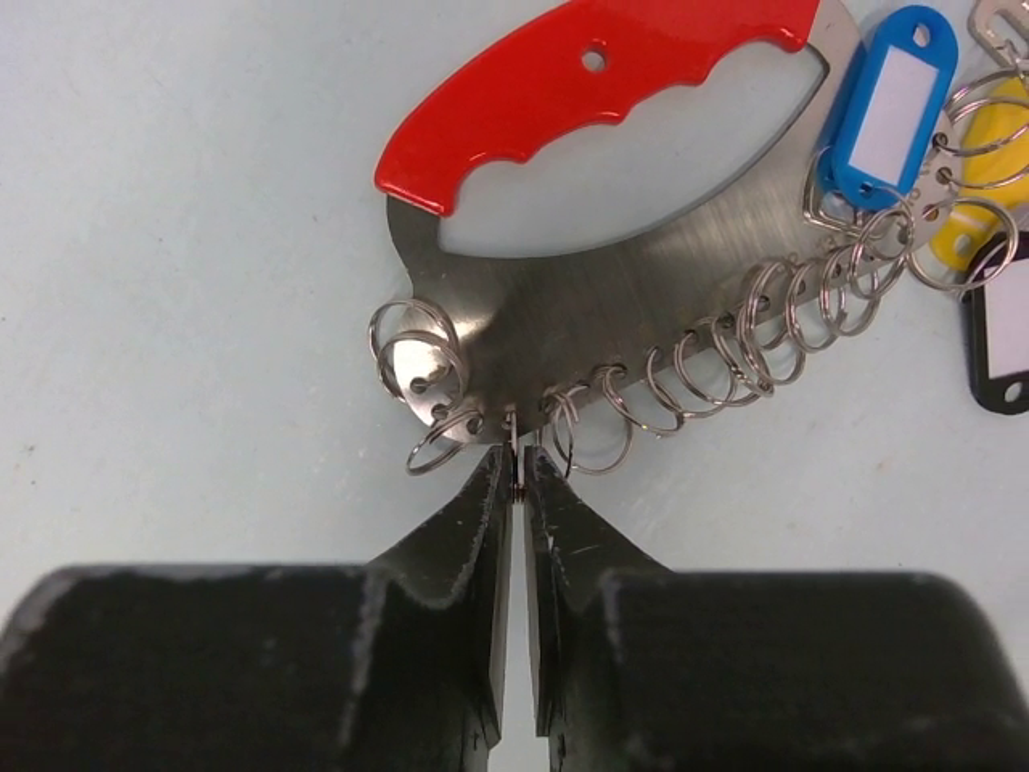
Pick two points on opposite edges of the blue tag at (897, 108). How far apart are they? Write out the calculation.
Physical span: about 2.3 cm
Endpoints: (853, 92), (936, 123)
Span in pixels = sqrt((936 - 853)^2 + (123 - 92)^2) = 89 px
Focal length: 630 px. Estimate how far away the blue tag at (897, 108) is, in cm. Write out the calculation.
Distance from the camera = focal length * physical span / span in pixels = 630 * 2.3 / 89 = 16.3 cm
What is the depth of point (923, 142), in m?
0.156
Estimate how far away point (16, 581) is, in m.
0.161
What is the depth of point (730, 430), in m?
0.166
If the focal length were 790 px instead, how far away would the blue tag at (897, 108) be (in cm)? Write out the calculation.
Distance from the camera = focal length * physical span / span in pixels = 790 * 2.3 / 89 = 20.4 cm
